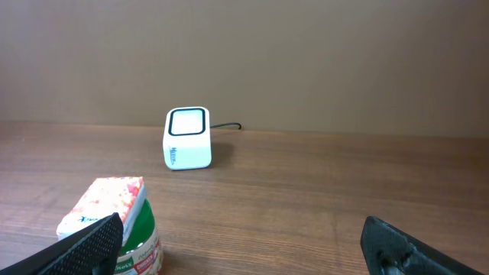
- sideways and up-down end effector shift to the green-lidded jar: left by 102 millimeters / down by 141 millimeters
- the green lid lateral offset from jaws: left by 99 millimeters
- tool-frame up/down offset to the green lid: down by 114 millimeters
- end effector to the green-lidded jar axial: 99 millimeters
